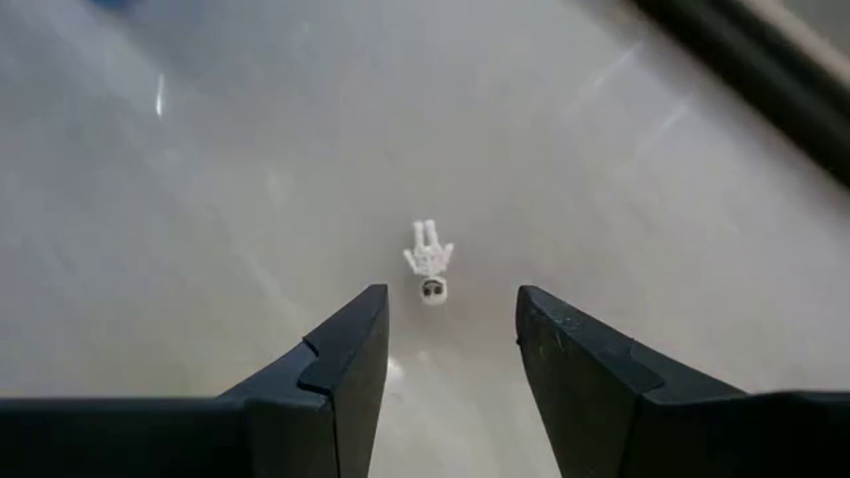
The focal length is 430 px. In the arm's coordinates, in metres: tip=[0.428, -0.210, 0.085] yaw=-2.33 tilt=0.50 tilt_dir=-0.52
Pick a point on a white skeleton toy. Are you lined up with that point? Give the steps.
White skeleton toy: pixel (429, 258)
Where the gripper would land: (470, 304)
Error right in the image ≈ -0.017 m
Error up in the image ≈ 0.020 m
Image right, in the arm's axes = (cos(yaw), sin(yaw)) = (cos(-2.33), sin(-2.33)) = (-0.688, -0.725)
Image up, in the arm's axes = (-sin(yaw), cos(yaw)) = (0.725, -0.688)
Move = error right · image right + error up · image up = -0.017 · (-0.688, -0.725) + 0.020 · (0.725, -0.688) = (0.026, -0.001) m
Goal = tip + move = (0.428, -0.210) + (0.026, -0.001) = (0.454, -0.211) m
Length of the move = √(0.026² + (-0.001)²) = 0.026 m
Lined up (within 0.02 m)? 0.026 ≥ 0.02, so no
